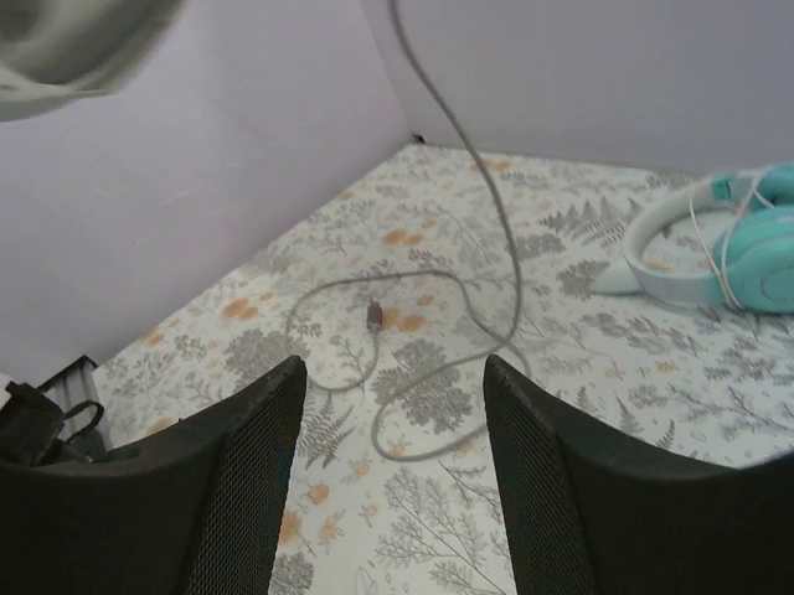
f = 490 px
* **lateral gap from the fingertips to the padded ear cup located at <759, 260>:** right: 27.5 cm
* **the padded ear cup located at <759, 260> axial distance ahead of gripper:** 17.9 cm
